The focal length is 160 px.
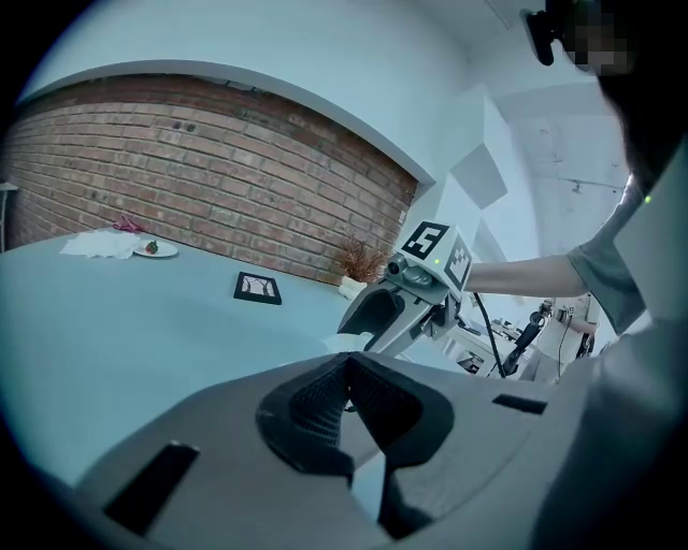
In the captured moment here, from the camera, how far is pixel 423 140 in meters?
0.589

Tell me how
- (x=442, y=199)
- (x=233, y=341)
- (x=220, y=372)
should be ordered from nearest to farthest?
(x=220, y=372)
(x=233, y=341)
(x=442, y=199)

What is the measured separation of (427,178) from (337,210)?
48.4 cm

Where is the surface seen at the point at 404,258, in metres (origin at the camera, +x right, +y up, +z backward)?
(0.077, 0.021, -0.203)

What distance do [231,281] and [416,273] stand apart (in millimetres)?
442

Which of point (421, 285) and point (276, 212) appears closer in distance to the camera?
point (421, 285)

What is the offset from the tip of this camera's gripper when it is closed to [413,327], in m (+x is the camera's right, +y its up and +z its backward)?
(0.072, -0.009, -0.068)

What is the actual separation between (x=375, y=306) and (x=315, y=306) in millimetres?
273

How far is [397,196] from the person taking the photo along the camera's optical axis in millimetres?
771

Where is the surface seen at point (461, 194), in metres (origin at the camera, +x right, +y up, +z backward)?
(0.609, 0.417, -0.693)

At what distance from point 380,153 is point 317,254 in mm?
574

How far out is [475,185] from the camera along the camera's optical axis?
66.2 centimetres

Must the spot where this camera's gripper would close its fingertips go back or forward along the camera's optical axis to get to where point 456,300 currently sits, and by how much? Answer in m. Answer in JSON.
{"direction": "forward", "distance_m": 0.063}

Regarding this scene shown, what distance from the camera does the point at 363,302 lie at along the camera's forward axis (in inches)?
8.93

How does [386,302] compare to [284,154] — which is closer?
[386,302]

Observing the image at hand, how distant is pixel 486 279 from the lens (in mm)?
174

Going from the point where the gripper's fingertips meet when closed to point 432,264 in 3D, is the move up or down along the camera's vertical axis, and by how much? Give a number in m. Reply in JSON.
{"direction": "up", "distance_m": 0.064}

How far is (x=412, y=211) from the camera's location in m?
0.799

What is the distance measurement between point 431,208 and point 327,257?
548 mm

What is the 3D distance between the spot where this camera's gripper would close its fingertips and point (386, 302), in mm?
122

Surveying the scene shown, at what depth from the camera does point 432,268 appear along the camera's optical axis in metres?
0.159

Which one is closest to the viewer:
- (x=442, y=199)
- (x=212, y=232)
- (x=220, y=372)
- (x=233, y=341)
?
(x=220, y=372)

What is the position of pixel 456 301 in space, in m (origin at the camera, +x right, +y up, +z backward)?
(0.136, -0.033, -0.176)

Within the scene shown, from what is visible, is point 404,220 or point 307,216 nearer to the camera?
point 307,216

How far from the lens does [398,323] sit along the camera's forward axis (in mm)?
170

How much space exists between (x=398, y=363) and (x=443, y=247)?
0.132m

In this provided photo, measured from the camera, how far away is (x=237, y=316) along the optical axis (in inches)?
10.68
